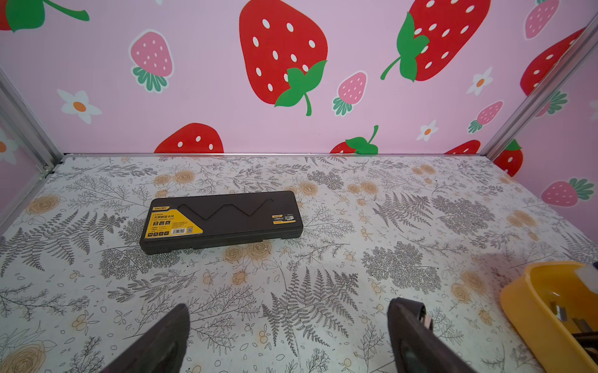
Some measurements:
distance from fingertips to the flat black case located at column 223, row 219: 275 mm.
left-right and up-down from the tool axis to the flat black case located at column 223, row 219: Left 108 mm, down 101 mm.
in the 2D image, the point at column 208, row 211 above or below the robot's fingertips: Above.
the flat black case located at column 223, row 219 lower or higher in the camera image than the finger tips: Higher.
